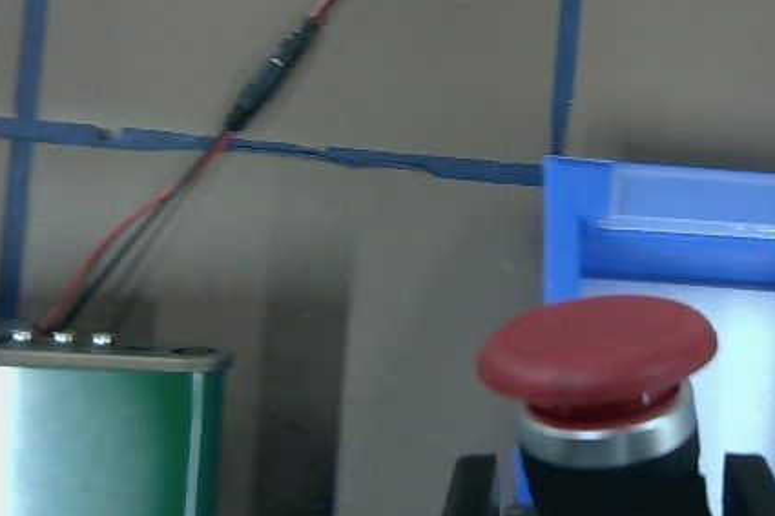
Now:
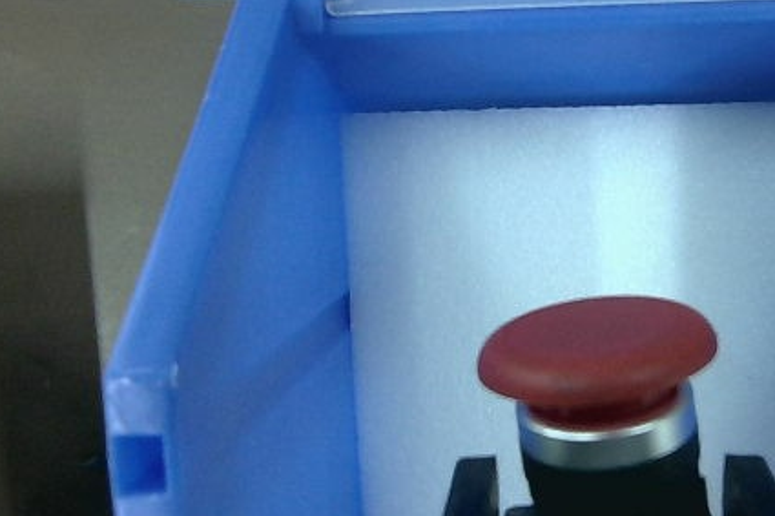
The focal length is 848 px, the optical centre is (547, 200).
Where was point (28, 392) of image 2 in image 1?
[283, 450]
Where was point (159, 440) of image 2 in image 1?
hidden
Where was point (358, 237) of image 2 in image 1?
hidden
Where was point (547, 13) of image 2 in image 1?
[730, 240]
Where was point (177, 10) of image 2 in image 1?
[436, 186]
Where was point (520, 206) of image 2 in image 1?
hidden
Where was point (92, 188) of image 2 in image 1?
[355, 304]
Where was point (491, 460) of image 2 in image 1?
on the gripper
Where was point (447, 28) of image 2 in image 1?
[668, 242]
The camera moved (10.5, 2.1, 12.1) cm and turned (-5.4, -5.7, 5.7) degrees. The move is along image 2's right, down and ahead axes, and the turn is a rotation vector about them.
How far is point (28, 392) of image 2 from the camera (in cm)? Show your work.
Match in image 1: (283, 450)
Lens distortion: small
With the camera's turn undone = (283, 450) rotated by (5.4, 5.7, -5.7) degrees = (399, 380)
Parallax in x = 399 − 28 = 371 px
Pixels from centre = 399 − 547 = -148 px
Depth = (focal length × move right − pixels from centre × move ahead) ÷ parallax = (848 × 10.5 − (-148) × 12.1) ÷ 371 = (8904 − (-1790.8)) ÷ 371 = 10694.8 ÷ 371 = 28.8 cm
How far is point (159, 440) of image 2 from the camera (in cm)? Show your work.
Match in image 1: hidden, so can't triangulate
Depth ≈ 14.3 cm
